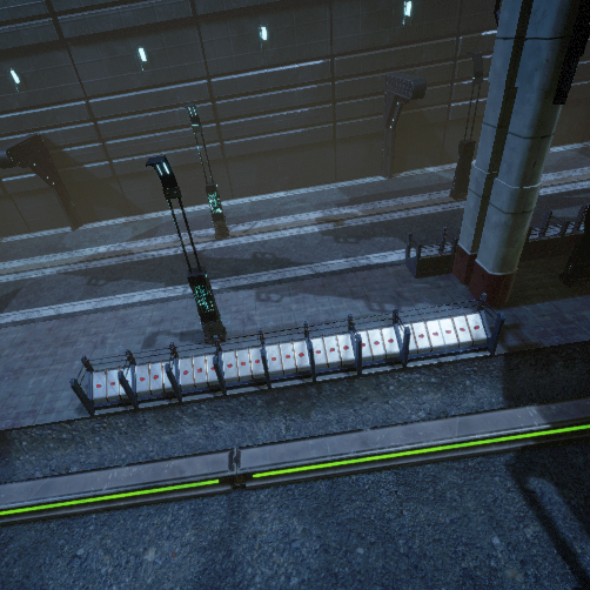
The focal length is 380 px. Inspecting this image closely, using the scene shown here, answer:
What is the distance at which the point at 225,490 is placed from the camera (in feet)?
28.1

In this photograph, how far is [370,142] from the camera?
21.3 meters

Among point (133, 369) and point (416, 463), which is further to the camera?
point (133, 369)

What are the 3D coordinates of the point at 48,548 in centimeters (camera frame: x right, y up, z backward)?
(-561, -578, -788)

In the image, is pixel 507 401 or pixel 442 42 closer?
pixel 507 401

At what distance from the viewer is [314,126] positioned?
20.4 metres

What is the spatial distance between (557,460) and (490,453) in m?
1.40

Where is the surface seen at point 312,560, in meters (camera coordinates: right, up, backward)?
(0.33, -5.41, -7.38)

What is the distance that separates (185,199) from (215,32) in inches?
315

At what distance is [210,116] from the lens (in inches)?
760

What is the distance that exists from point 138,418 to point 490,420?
8819mm

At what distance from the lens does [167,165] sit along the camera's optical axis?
8.42 m

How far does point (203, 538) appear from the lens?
7832mm

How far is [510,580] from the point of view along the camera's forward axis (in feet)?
22.7

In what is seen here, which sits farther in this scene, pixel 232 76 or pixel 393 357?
pixel 232 76

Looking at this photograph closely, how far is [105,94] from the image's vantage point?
18461mm

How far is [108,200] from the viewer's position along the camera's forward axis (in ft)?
68.8

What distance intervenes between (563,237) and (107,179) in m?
20.9

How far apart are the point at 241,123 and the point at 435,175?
1068 centimetres

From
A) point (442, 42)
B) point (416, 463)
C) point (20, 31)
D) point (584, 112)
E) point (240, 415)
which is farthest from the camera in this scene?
point (584, 112)

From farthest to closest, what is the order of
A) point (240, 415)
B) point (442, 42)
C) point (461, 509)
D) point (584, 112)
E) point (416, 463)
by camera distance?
1. point (584, 112)
2. point (442, 42)
3. point (240, 415)
4. point (416, 463)
5. point (461, 509)

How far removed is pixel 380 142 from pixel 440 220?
7.02m

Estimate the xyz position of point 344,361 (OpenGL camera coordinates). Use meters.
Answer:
(1.30, -1.79, -10.01)
